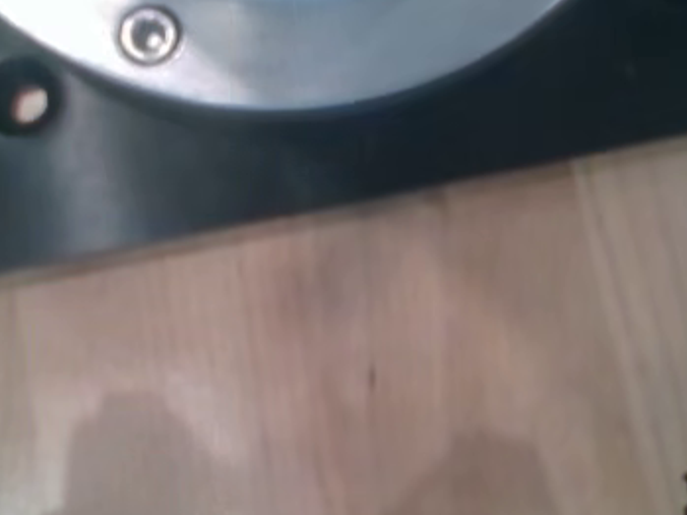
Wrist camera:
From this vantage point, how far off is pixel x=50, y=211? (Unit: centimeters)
17.4

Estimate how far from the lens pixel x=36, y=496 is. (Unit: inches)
6.9

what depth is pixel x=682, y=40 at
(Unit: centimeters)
17.0

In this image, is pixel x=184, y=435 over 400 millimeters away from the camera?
no

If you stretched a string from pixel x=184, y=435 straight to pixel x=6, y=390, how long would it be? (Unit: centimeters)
2.7

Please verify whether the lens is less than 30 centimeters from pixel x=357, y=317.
yes

